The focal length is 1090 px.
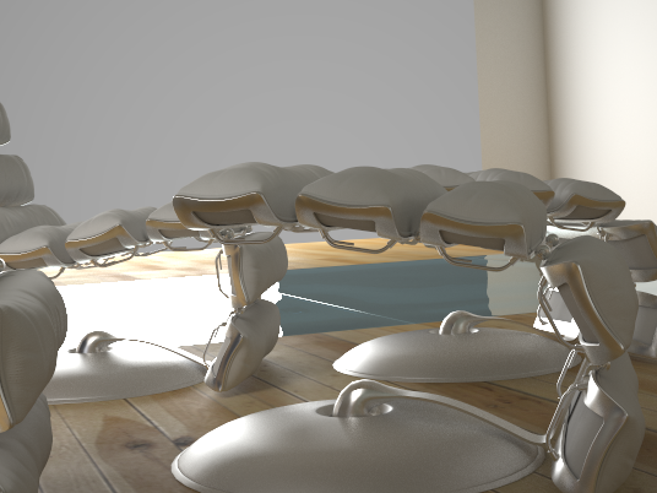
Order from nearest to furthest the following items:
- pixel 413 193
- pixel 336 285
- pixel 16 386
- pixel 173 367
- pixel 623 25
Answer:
1. pixel 16 386
2. pixel 413 193
3. pixel 173 367
4. pixel 336 285
5. pixel 623 25

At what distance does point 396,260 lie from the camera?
5875 mm

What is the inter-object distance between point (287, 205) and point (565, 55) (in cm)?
778

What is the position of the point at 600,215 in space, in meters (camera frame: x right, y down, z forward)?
(0.57, -0.07, 2.29)

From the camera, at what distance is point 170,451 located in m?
1.71

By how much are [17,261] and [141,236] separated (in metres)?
0.25

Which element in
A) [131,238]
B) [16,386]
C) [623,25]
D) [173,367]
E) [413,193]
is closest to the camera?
[16,386]

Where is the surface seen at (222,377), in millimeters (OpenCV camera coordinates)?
(-206, 251, 2120)

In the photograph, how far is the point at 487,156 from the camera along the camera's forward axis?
8.94m

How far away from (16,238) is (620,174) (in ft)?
22.2

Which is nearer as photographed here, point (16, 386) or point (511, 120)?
point (16, 386)

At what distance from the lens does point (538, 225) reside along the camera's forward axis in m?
1.59

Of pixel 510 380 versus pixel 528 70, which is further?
pixel 528 70

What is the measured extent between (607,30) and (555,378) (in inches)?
260

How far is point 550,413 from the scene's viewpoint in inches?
73.6

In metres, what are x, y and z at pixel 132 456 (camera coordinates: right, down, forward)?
(-0.30, 0.32, 1.69)

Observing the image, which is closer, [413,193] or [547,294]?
[413,193]

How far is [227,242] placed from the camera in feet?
4.88

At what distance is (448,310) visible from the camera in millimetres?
3431

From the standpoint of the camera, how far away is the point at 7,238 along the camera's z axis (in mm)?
2230

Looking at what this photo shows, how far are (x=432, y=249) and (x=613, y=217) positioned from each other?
4.45 metres

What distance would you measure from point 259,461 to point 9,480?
444mm

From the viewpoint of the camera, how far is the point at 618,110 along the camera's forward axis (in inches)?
325
